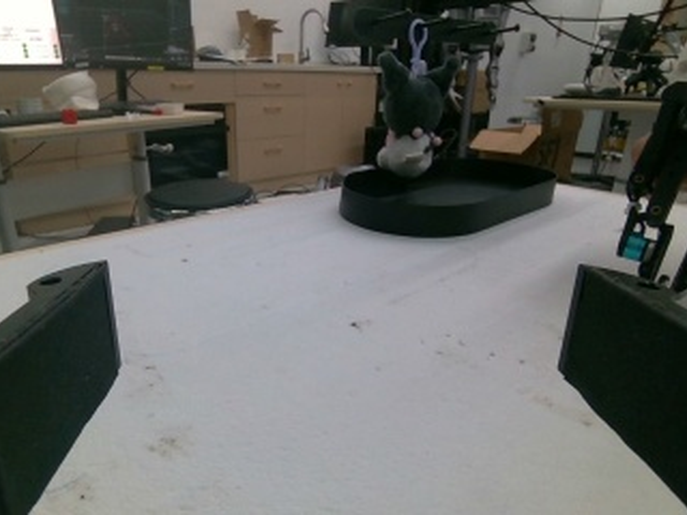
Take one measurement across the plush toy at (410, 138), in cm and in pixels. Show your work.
True span ≈ 11.4 cm
Edge pixels: (407, 177), (417, 74)
Span in pixels = √((417 - 407)² + (177 - 74)²) = 103 px
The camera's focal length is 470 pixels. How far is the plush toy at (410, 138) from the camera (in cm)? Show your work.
Distance = focal length × true span / span in pixels = 470 × 11.4 / 103 = 52.0 cm
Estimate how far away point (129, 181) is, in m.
2.01
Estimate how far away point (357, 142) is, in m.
3.44
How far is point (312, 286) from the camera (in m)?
0.32
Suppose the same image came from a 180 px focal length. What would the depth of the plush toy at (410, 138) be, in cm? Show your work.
Distance = focal length × true span / span in pixels = 180 × 11.4 / 103 = 19.9 cm
